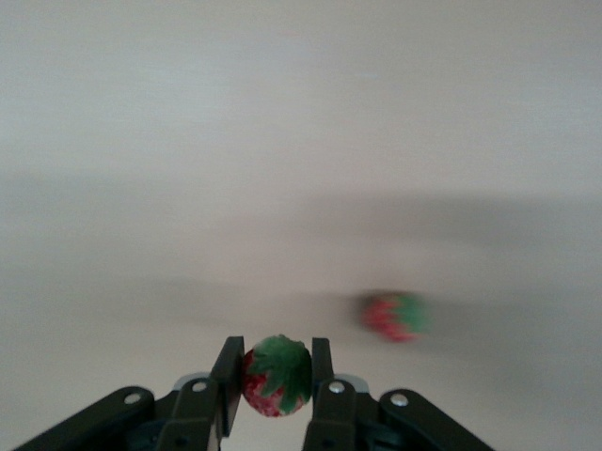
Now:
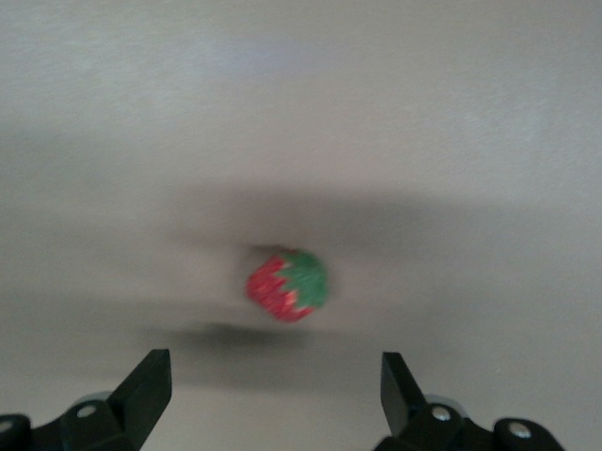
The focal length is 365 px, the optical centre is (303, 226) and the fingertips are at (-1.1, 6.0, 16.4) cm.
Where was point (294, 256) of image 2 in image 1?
[399, 297]
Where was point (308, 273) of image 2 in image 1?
[412, 310]
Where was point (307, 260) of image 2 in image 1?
[409, 300]
